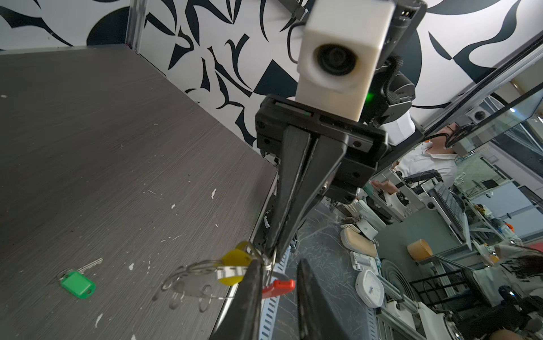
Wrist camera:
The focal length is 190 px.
Range to the green key at pixel column 78, row 284? (Unit: cm) Round it. Return JSON.
=> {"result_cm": 30}
